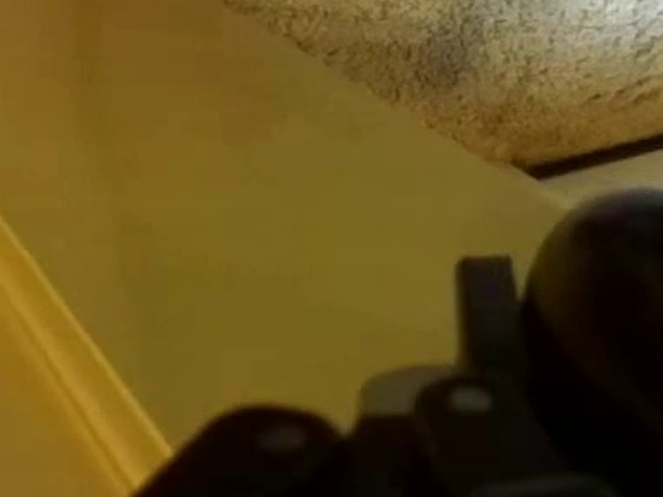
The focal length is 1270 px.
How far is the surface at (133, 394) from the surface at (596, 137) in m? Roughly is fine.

1.18

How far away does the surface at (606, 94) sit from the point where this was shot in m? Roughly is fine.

1.36

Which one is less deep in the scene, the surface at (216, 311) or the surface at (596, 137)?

surface at (216, 311)

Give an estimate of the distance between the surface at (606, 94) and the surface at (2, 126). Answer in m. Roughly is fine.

1.07

